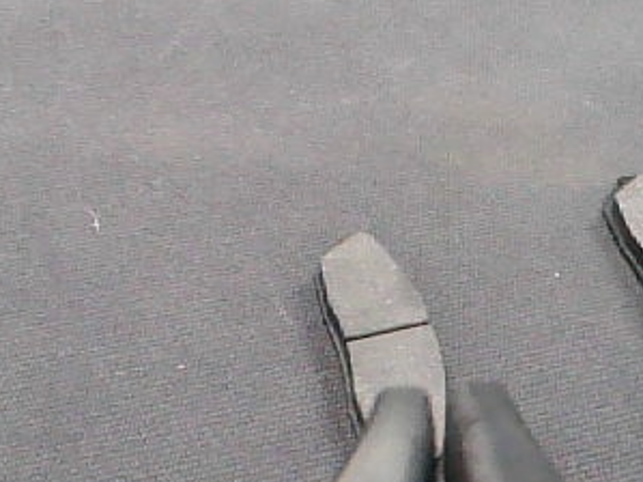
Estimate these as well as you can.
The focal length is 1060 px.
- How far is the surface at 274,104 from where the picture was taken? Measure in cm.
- Roughly 48.5 cm from the viewpoint.
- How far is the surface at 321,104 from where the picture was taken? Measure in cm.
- Roughly 48.6 cm from the viewpoint.
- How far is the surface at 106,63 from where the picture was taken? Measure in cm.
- Roughly 50.3 cm from the viewpoint.
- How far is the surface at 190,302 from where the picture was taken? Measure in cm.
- Roughly 41.0 cm from the viewpoint.
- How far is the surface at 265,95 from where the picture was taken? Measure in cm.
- Roughly 48.8 cm from the viewpoint.
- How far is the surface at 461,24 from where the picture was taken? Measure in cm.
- Roughly 52.7 cm from the viewpoint.
